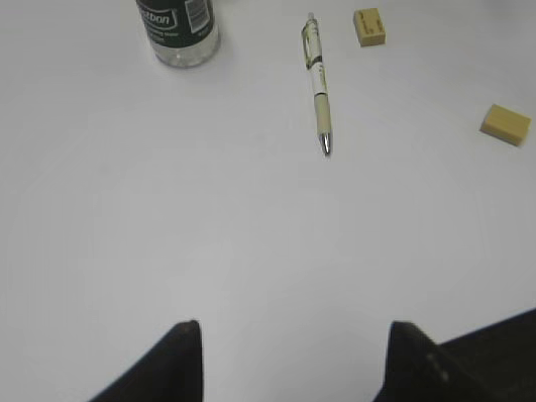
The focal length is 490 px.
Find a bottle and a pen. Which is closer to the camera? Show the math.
Bottle: pixel (182, 27), depth ≈ 38.9 cm
Pen: pixel (312, 44), depth ≈ 42.8 cm
Comparison: 38.9 < 42.8
Closer to the camera: bottle
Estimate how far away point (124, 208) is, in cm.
37.0
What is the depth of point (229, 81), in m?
0.421
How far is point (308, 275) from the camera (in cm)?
34.5
